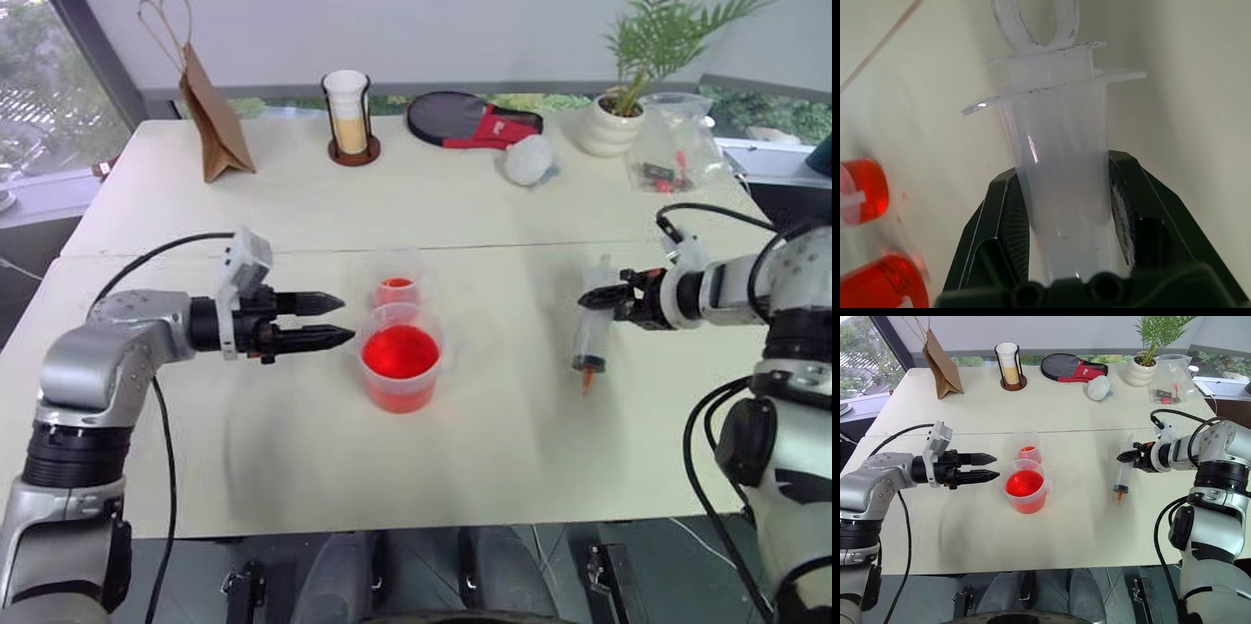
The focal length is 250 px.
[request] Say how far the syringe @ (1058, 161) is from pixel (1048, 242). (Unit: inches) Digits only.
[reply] 1.3
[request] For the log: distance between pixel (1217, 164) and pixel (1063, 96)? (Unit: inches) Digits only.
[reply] 2.9
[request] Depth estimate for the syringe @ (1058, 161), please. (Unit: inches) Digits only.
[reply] 3.2
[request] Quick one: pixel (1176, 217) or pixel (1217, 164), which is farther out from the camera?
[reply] pixel (1217, 164)
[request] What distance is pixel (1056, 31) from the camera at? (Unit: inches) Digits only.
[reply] 2.8
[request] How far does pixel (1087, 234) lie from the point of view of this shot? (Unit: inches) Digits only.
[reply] 3.6
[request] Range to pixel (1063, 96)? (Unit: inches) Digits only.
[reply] 2.9
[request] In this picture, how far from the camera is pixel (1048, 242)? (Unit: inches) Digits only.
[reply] 3.7
